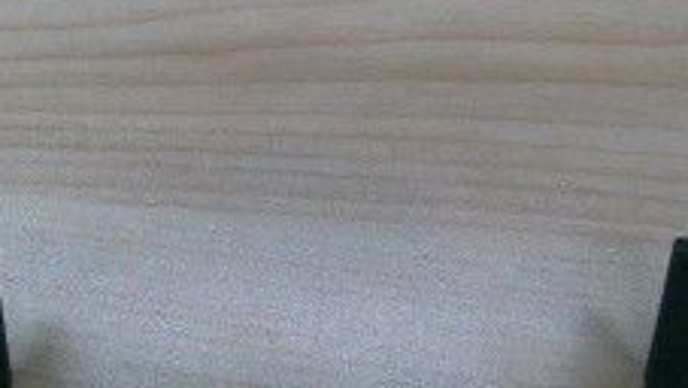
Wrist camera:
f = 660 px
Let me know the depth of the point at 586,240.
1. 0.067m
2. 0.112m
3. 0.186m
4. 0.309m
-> 2
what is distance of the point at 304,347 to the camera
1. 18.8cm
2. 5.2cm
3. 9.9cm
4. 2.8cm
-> 3
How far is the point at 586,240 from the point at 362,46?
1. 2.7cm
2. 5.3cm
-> 2
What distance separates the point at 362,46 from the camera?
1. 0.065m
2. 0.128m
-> 2
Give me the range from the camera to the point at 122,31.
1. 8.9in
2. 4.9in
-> 2
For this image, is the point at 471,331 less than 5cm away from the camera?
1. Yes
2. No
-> 2
